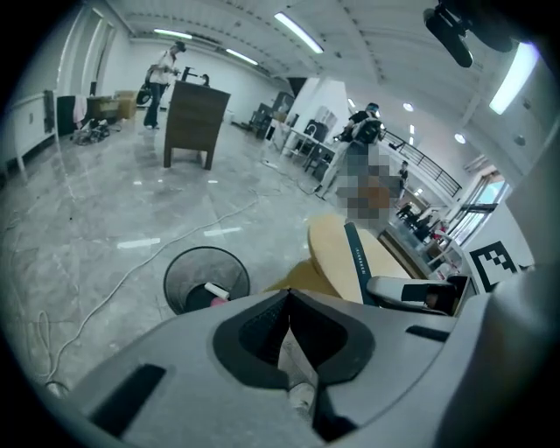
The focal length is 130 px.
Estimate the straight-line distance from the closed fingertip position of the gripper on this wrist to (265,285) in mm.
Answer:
601

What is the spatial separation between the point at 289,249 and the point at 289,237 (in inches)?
4.77

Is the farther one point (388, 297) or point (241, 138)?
point (241, 138)

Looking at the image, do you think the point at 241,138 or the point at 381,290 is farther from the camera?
the point at 241,138

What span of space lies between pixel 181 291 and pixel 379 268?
0.767 m

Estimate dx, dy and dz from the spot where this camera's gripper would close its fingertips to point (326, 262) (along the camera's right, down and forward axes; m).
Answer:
(0.090, 0.037, 0.183)

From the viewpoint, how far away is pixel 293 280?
336 mm

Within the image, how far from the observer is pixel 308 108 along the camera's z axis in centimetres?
286.8

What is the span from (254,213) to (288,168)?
5.966 feet

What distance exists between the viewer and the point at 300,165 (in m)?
3.267

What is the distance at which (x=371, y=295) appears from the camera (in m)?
0.132

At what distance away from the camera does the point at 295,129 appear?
2.957m

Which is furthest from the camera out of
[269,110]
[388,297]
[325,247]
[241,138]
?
[269,110]

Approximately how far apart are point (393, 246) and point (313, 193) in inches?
64.39

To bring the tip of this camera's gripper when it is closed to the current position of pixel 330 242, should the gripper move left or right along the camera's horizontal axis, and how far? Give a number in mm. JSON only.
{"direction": "right", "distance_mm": 123}

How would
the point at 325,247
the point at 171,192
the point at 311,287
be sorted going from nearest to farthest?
1. the point at 311,287
2. the point at 325,247
3. the point at 171,192

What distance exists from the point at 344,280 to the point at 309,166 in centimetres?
314.6

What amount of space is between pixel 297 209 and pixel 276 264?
30.48 inches

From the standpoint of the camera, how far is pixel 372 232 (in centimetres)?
207.7

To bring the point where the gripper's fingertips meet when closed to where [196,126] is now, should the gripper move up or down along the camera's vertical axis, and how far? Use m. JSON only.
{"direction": "up", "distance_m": 0.856}

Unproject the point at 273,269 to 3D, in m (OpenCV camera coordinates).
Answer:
(-0.065, 0.260, 0.737)

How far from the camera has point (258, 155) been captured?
2.304m

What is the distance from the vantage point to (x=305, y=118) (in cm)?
303.9

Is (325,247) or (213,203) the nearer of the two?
(325,247)

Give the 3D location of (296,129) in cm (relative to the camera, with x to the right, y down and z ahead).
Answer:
(31.9, -265.7, 320.4)

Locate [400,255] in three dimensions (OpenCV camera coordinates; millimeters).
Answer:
(1882, 518, 1715)

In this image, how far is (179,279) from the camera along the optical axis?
459mm
